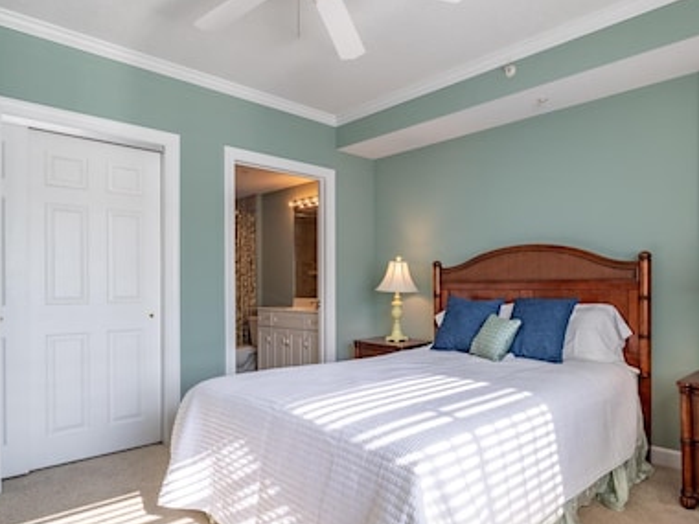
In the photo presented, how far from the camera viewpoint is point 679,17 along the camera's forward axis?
2476mm

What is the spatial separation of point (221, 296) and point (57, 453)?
139 centimetres

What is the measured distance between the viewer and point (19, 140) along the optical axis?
10.7ft

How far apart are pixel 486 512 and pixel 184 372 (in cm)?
267

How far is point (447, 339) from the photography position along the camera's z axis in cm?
337

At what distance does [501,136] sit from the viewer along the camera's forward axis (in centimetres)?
388

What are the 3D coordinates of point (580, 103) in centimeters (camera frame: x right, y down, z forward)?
(158, -107, 337)

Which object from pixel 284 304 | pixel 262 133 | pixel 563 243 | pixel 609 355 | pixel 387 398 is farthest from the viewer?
pixel 284 304

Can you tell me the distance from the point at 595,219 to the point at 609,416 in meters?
1.45

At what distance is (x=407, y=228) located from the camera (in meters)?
4.60

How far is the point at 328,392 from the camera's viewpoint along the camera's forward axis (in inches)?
86.2

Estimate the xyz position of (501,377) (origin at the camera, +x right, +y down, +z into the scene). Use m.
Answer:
(0.75, 0.57, 2.41)

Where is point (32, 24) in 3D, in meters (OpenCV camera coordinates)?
(-1.76, -1.33, 3.19)

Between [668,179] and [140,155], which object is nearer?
[668,179]

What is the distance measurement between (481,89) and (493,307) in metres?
1.49

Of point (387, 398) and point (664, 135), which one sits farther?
point (664, 135)

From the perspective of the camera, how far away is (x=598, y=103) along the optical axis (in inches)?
129

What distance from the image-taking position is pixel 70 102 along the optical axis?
11.0ft

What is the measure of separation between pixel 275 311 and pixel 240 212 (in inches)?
84.0

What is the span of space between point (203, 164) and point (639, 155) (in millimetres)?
2971

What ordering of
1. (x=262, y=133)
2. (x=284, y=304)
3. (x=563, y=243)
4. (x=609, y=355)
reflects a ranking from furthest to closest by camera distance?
1. (x=284, y=304)
2. (x=262, y=133)
3. (x=563, y=243)
4. (x=609, y=355)

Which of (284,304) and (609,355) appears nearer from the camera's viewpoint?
(609,355)

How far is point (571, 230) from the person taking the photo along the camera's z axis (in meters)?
3.40
